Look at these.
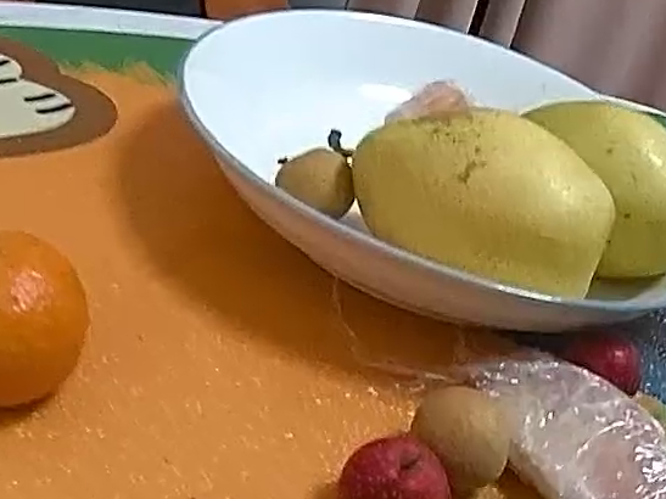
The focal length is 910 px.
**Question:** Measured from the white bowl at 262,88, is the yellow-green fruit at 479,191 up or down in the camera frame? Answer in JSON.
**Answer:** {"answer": "down"}

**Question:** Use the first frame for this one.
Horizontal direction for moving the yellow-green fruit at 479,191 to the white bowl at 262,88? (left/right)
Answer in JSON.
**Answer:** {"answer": "left"}

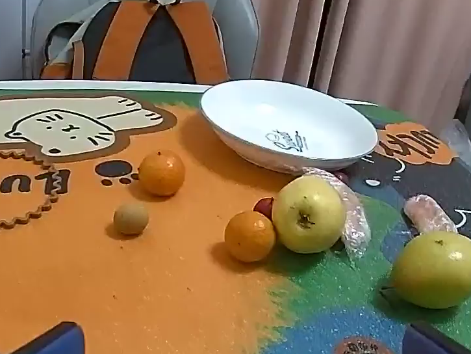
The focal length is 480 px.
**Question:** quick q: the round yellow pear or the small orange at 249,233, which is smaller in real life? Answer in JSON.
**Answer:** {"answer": "small orange"}

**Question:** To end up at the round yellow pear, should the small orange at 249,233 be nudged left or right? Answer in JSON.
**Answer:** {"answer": "right"}

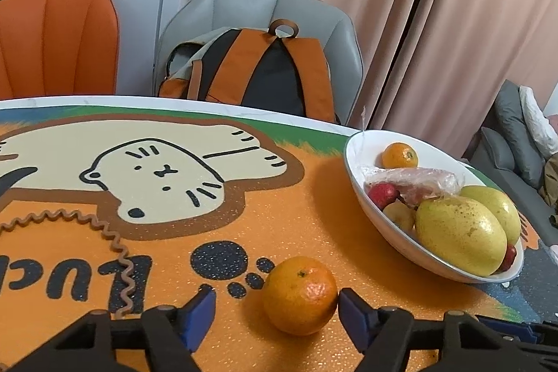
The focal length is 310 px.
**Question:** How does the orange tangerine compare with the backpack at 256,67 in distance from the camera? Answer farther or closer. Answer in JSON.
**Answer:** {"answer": "closer"}

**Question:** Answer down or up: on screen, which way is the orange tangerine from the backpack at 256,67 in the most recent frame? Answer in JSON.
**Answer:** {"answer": "down"}

